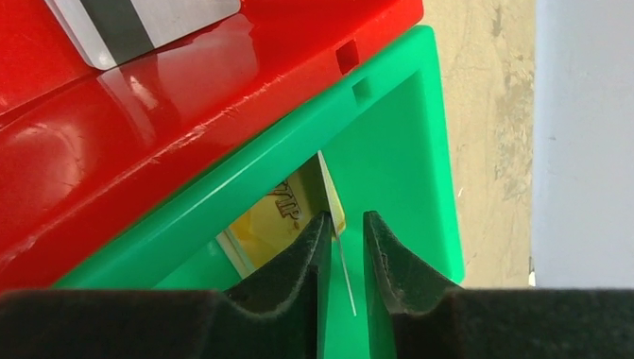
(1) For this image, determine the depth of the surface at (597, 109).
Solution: 14.8 inches
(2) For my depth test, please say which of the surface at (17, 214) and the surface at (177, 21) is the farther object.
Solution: the surface at (177, 21)
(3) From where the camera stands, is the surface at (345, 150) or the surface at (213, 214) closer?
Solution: the surface at (213, 214)
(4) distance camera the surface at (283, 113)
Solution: 3.6 inches
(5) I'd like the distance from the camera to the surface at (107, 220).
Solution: 2.9 inches
